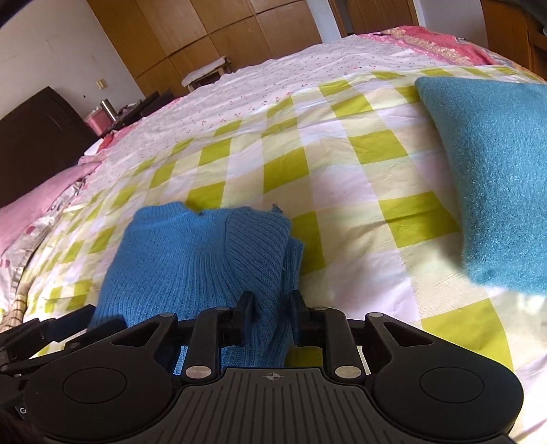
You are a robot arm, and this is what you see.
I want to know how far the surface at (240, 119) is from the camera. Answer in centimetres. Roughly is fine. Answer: 49
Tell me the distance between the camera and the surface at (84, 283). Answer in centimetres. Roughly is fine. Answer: 31
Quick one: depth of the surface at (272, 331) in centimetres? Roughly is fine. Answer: 13
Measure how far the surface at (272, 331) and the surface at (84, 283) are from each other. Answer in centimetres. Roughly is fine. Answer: 35
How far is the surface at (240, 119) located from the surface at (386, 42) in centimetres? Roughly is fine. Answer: 64
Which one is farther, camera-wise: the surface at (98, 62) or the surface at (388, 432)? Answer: surface at (98, 62)
